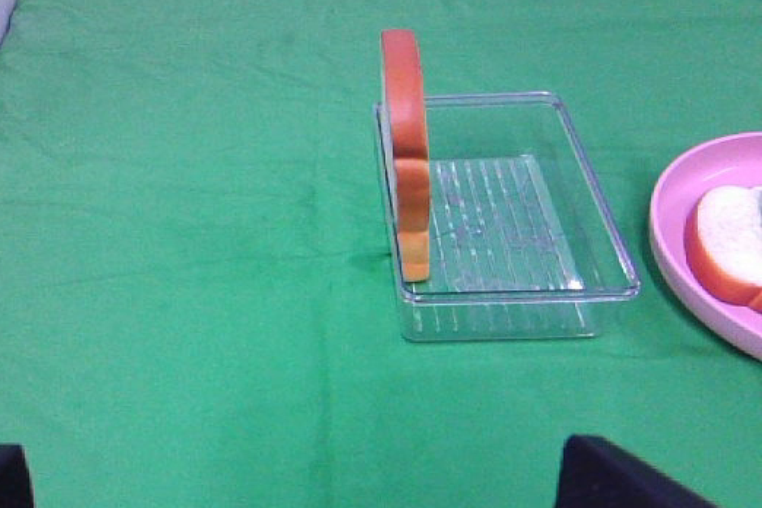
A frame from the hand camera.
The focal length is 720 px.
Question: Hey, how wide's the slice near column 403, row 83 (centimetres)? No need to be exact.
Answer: ~2 centimetres

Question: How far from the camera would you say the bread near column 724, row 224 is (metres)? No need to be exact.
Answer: ~0.47 metres

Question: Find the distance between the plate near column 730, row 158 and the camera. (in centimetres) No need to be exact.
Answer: ~51 centimetres

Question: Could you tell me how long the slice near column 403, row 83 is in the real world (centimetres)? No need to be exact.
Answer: ~15 centimetres

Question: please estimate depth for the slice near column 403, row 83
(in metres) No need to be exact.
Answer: ~0.40 metres

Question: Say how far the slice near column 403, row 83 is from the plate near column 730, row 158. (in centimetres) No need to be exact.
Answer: ~27 centimetres

